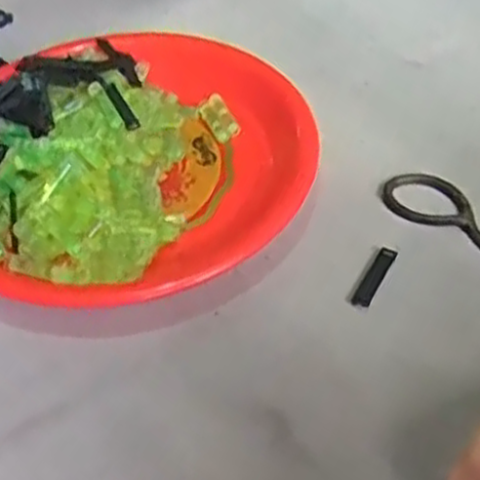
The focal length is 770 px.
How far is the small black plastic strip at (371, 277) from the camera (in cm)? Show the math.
Edge pixels: (389, 248), (357, 305)
Real size ≈ 3.8 cm
Apparent size = √((389 − 357)² + (305 − 248)²) = 65 px
Distance from the camera = focal length × real size / apparent size = 770 × 3.8 / 65 = 45.0 cm
